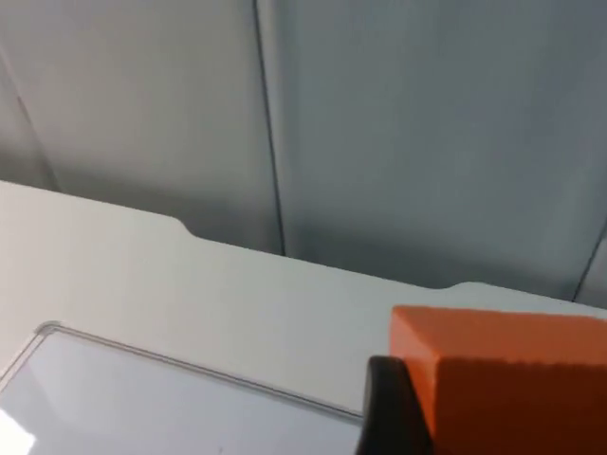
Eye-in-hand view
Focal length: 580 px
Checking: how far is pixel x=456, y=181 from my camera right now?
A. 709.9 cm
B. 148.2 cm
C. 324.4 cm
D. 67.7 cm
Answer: D.
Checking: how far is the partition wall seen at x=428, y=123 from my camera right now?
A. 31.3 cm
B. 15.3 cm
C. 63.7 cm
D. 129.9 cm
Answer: C.
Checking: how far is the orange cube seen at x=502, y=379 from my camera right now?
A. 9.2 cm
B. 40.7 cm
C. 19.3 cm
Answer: A.
